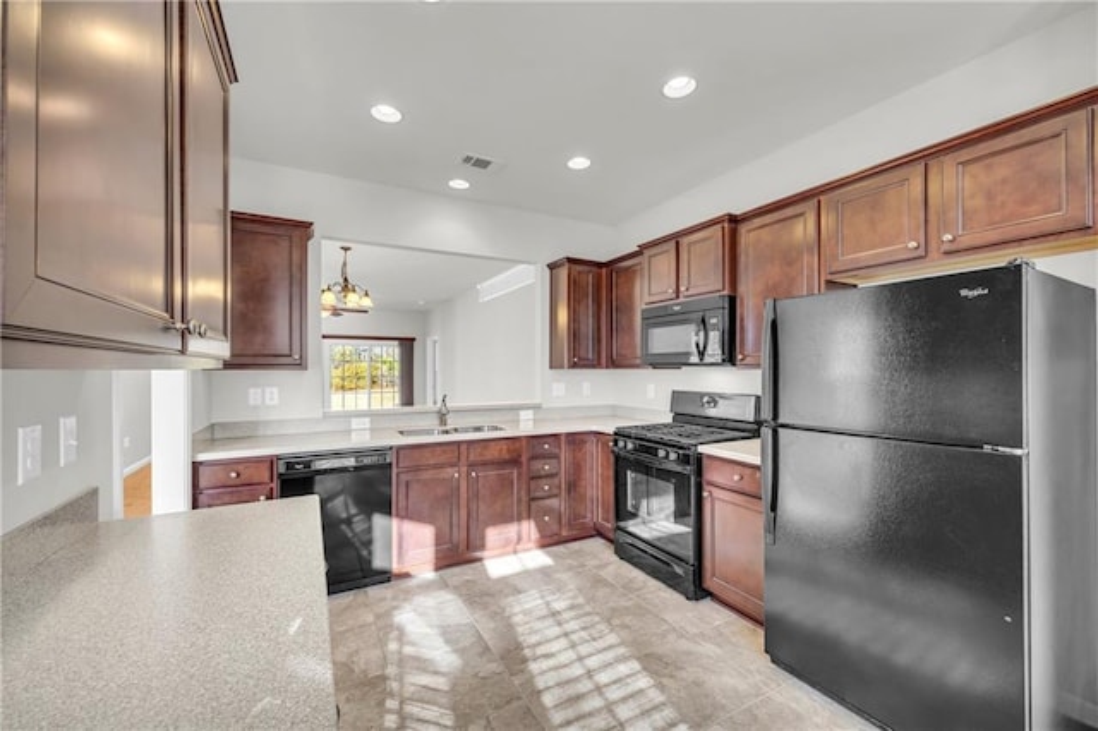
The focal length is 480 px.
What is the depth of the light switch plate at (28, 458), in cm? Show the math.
Opposite edges: (24, 426), (24, 484)
True size ~ 13.4 cm
Size in the image = 484 - 426 = 58 px
Depth = focal length * true size / size in the image = 480 * 13.4 / 58 = 110.9 cm
